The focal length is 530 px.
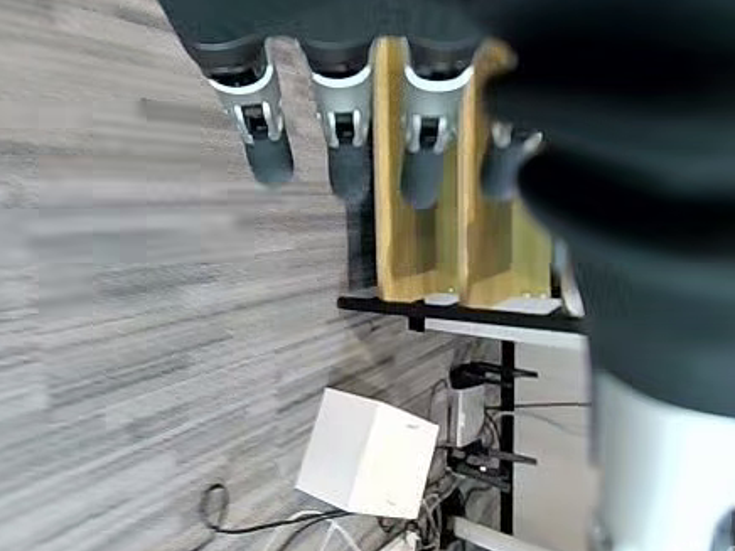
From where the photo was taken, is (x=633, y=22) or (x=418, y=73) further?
(x=418, y=73)

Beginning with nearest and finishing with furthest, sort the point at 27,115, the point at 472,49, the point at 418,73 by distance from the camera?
the point at 472,49
the point at 418,73
the point at 27,115

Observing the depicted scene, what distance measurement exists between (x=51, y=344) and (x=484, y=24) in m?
0.741

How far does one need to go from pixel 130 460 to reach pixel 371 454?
41.3cm

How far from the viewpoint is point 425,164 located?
6.50 inches

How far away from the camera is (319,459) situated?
3.404ft

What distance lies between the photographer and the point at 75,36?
0.675 m

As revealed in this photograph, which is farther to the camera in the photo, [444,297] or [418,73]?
[444,297]

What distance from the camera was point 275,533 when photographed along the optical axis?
101.0cm

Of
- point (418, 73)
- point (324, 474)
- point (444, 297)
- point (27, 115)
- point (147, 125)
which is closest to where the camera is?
point (418, 73)

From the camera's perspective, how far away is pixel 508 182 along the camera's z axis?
0.148 metres

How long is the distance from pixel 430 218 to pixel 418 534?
83.4 centimetres

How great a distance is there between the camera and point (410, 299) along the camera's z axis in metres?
1.099

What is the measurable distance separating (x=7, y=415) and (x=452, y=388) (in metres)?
1.135

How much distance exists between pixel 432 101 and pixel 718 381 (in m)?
0.104

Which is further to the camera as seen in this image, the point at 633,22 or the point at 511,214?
the point at 511,214

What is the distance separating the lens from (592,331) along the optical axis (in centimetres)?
7.0

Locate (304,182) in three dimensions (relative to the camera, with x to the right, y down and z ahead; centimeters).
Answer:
(-11.6, -17.4, 100.5)

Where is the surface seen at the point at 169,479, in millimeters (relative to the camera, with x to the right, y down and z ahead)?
(-292, 306, 830)

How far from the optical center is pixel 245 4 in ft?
0.287

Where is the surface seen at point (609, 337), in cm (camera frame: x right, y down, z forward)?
(3.2, 0.8, 6.6)

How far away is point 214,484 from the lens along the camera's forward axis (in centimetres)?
89.6

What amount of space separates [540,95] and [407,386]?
1336 millimetres
